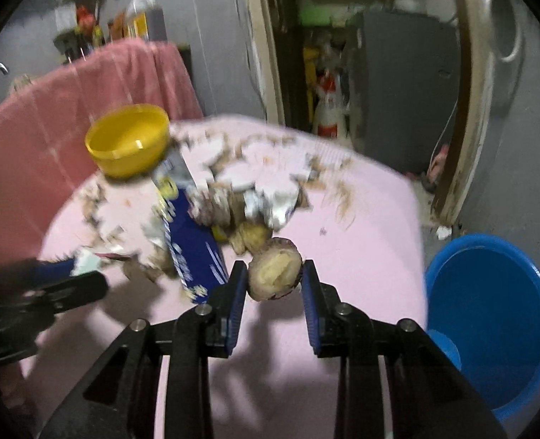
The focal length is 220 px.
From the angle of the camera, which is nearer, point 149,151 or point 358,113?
point 149,151

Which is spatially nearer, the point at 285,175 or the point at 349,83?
the point at 285,175

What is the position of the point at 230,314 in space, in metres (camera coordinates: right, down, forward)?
(-0.015, 0.037, 0.079)

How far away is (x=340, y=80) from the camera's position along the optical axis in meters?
1.211

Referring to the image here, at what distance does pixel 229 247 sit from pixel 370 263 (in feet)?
0.409

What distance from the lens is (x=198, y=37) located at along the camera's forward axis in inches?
18.44

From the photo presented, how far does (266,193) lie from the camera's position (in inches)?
9.04

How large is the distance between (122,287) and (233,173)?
17.5 centimetres

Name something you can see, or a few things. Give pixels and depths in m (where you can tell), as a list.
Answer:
- long blue wrapper (192, 247): 0.164 m
- blue plastic basin (489, 315)
- brown round husk (274, 274): 0.111 m

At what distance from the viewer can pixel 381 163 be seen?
1004 mm

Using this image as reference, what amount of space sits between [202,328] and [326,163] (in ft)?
0.762

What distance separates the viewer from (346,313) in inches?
2.94

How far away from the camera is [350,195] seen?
0.718 ft

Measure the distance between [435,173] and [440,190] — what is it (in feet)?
0.577

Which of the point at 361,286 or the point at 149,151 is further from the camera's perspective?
the point at 149,151

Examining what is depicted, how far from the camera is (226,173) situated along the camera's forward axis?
254mm

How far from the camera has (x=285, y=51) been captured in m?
1.063

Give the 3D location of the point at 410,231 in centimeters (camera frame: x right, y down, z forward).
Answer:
(14.8, 1.4, 19.6)
